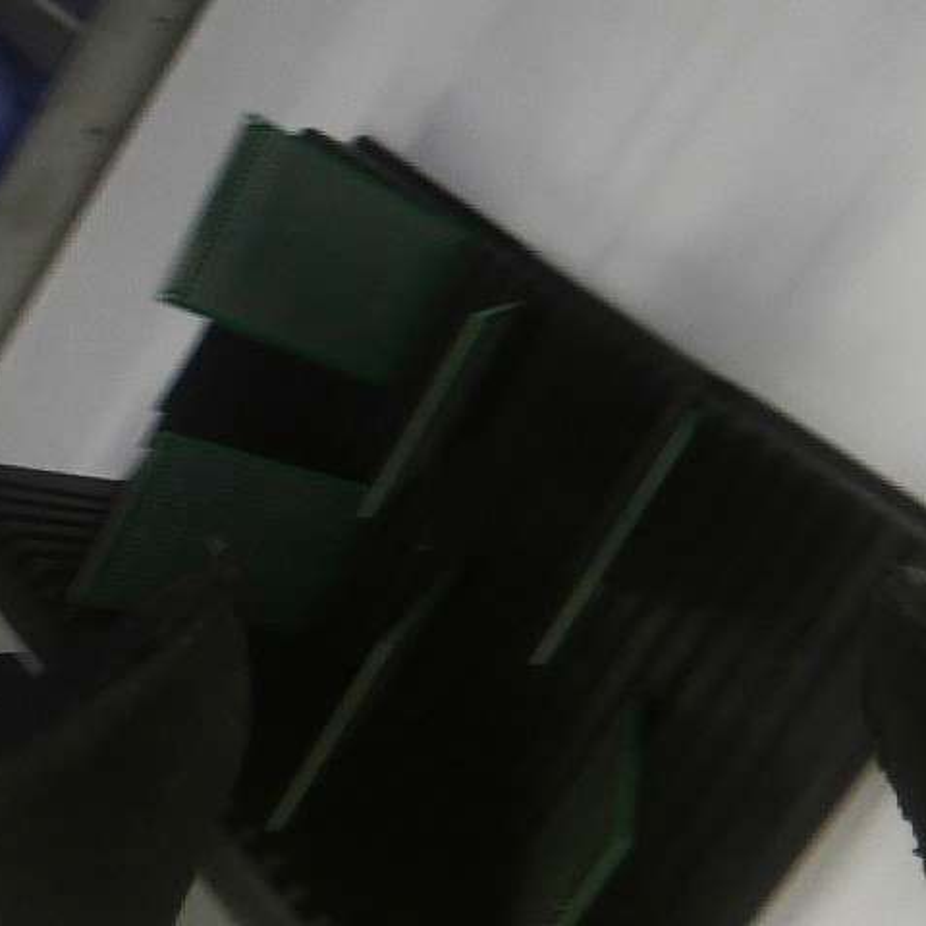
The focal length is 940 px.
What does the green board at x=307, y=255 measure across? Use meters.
about 0.080 m

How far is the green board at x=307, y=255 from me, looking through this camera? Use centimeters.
about 28.0 cm

